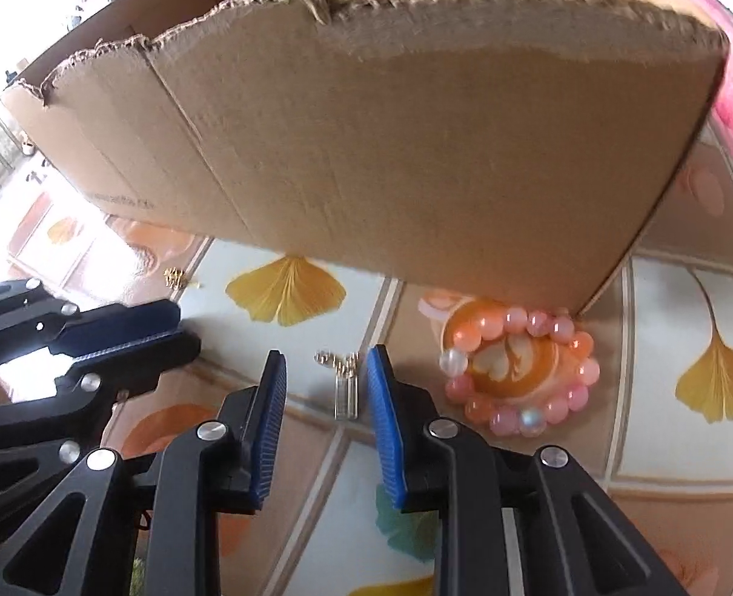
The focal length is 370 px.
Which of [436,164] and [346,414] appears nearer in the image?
[436,164]

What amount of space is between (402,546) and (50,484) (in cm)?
10.7

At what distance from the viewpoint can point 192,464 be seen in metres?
0.065

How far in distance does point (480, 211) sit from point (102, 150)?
0.160 m

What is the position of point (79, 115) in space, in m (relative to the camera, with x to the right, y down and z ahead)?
(-0.117, -0.074, 0.106)

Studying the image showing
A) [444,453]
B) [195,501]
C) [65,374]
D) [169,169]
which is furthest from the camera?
[169,169]

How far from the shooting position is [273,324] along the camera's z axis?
0.483 feet

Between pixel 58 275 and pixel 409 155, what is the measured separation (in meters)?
0.235

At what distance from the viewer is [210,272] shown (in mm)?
165

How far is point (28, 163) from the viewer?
52.69 inches

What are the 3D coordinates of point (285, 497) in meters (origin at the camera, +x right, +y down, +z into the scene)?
(-0.026, 0.070, 0.114)

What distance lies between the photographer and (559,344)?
126 millimetres

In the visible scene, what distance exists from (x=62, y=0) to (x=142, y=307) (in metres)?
2.576

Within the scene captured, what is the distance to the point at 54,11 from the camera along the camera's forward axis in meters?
1.065

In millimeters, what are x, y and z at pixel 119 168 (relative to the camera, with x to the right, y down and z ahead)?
(-114, -60, 138)

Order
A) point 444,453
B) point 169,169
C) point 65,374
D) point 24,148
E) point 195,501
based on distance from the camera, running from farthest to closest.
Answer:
point 24,148
point 169,169
point 65,374
point 444,453
point 195,501

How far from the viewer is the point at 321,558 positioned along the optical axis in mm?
102

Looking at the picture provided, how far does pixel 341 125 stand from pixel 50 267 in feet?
0.780

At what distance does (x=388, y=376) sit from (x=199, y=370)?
0.084 meters

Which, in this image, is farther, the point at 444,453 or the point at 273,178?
the point at 273,178

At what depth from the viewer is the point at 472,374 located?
12.7 cm

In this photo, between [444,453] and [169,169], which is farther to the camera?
[169,169]

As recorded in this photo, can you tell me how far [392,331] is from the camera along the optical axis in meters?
0.139
